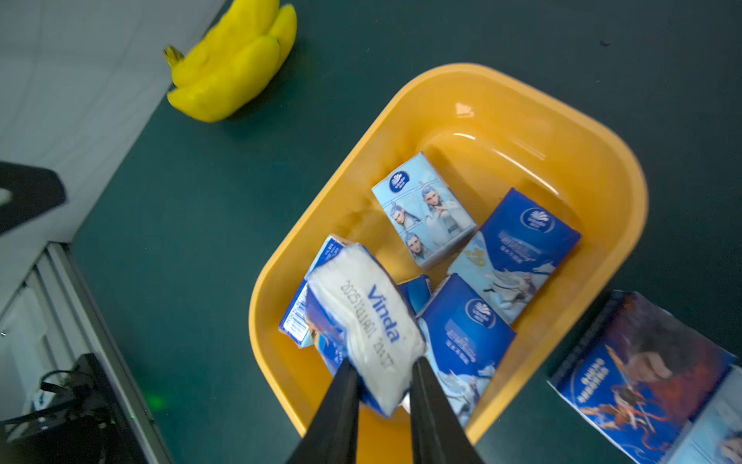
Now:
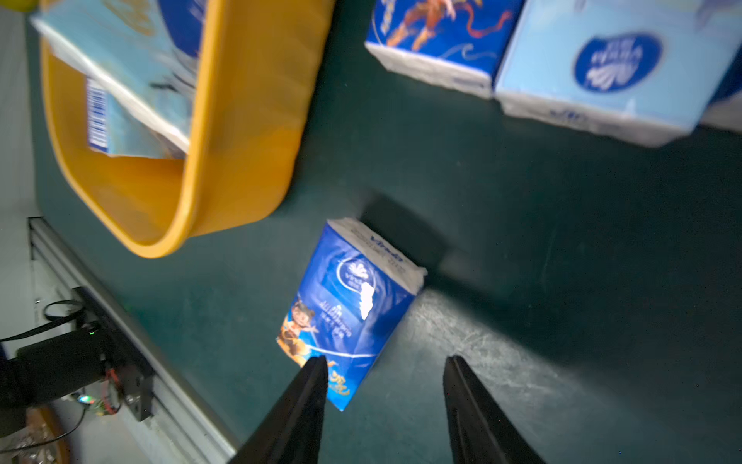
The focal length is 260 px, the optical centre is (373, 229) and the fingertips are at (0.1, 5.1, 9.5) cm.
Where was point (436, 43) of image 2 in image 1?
[618, 434]
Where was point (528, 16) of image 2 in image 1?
[681, 455]
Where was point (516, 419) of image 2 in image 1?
out of view
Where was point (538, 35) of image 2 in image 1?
out of view
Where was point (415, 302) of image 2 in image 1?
out of view
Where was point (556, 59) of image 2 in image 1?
out of view
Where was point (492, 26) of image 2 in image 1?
[657, 447]
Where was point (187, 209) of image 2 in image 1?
out of view
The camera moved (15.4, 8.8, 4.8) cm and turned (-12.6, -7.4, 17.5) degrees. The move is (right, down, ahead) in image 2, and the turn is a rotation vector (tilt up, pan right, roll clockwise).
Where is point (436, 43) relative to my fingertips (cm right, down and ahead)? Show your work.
Match in image 1: (618, 434)
Lens distortion: small
Without the rotation = (618, 434) rotated by (12.6, 7.4, -17.5) degrees = (702, 291)
Parallax in x = 702 − 436 = 266 px
Pixels from centre = 702 − 373 = 329 px
Depth = (focal length × move right − pixels from centre × move ahead) ÷ parallax = (260 × 15.4 − 329 × 4.8) ÷ 266 = (4004 − 1579.2) ÷ 266 = 2424.8 ÷ 266 = 9.1 cm
Right of the camera ≈ 2.2 cm
Down from the camera ≈ -6.1 cm
Offset = (right, down, depth) − fingertips = (2.2, -6.1, 9.1) − (0.1, 5.1, 9.5) = (2.1, -11.2, -0.4) cm
Between the fingers? no
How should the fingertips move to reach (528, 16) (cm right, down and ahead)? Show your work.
Match in image 1: (681, 455)
Lens distortion: small, but non-square pixels can throw off triangulation
Depth ≈ 7.9 cm
Right of the camera ≈ 4.7 cm
Down from the camera ≈ -6.1 cm
Offset = (right, down, depth) − fingertips = (4.7, -6.1, 7.9) − (0.1, 5.1, 9.5) = (4.6, -11.2, -1.6) cm
Between the fingers? no
